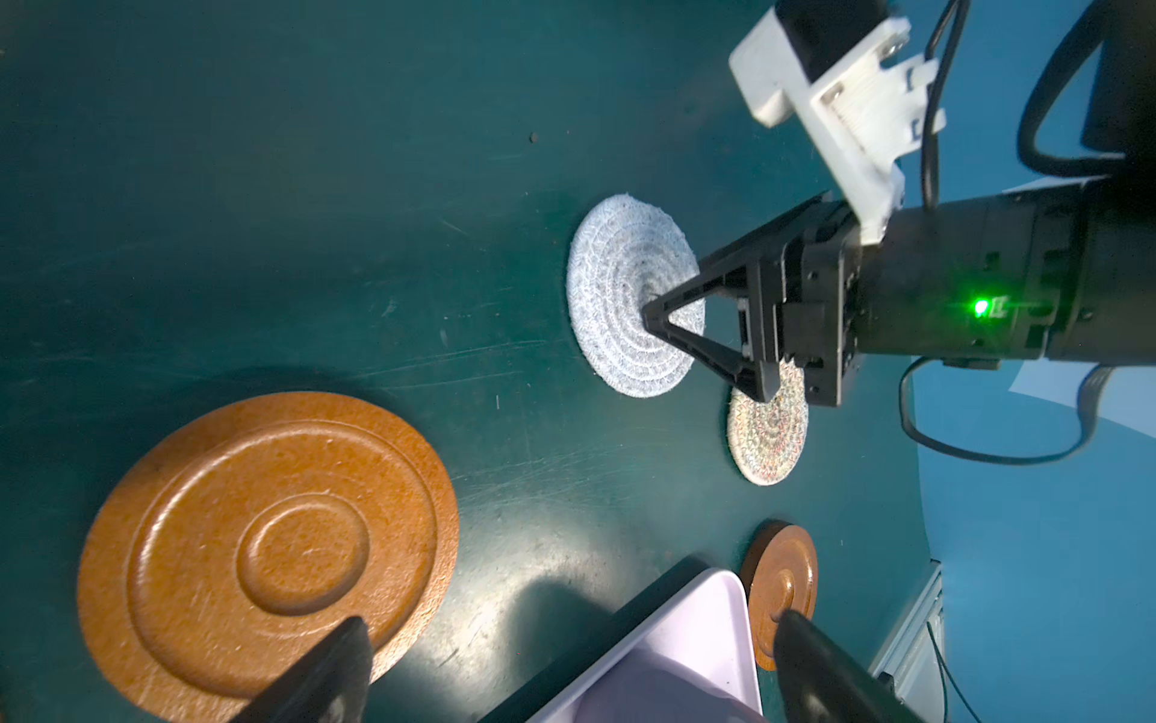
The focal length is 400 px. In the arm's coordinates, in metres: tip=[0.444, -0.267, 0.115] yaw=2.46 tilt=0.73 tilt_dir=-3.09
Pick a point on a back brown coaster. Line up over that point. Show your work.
Back brown coaster: pixel (786, 576)
Going straight down, the gripper lands at: (446, 521)
Gap right in the image ≈ 0.285 m
Gap up in the image ≈ -0.094 m
Image right, in the arm's axes = (cos(yaw), sin(yaw)) = (cos(2.46), sin(2.46)) = (-0.777, 0.630)
Image up, in the arm's axes = (-sin(yaw), cos(yaw)) = (-0.630, -0.777)
Move = gap right · image right + gap up · image up = 0.285 · (-0.777, 0.630) + (-0.094) · (-0.630, -0.777) = (-0.162, 0.253) m
Goal = tip + move = (0.444, -0.267) + (-0.162, 0.253) = (0.282, -0.014) m
Length of the move = √((-0.162)² + 0.253²) = 0.300 m
Lined up before moving (within 0.02 m)? 0.300 ≥ 0.02, so no
